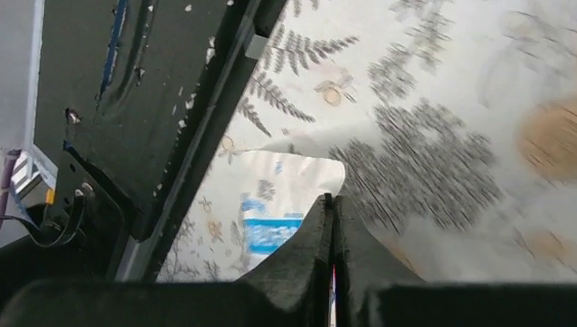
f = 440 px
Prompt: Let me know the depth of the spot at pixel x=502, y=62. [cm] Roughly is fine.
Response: 14cm

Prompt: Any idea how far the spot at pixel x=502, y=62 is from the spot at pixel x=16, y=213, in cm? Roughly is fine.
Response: 43cm

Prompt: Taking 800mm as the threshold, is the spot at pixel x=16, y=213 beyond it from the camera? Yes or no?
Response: no

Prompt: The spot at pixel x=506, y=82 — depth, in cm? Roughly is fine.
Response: 14cm

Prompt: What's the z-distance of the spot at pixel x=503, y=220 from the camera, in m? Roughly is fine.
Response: 0.16m

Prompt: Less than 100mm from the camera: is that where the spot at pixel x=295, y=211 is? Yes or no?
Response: no

